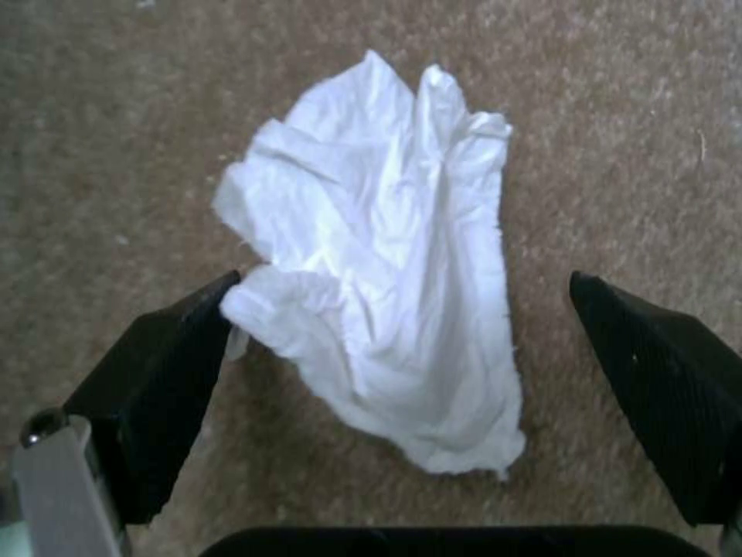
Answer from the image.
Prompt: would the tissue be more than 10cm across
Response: No.

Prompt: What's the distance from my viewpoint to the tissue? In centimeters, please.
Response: 11.0cm.

